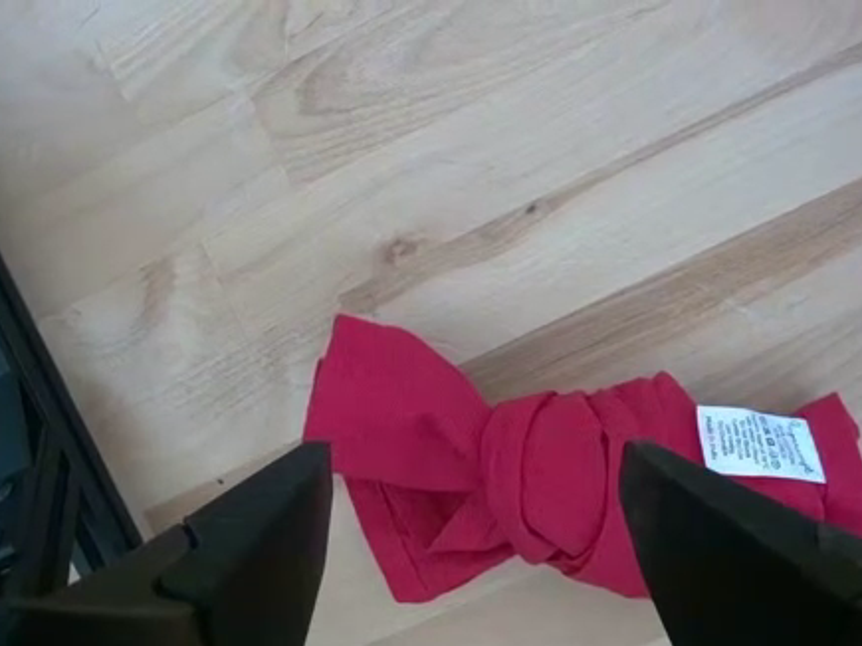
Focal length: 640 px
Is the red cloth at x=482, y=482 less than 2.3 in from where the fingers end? no
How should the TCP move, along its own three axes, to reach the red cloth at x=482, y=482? 0.4 in to the right; 2.5 in down; 4.1 in forward
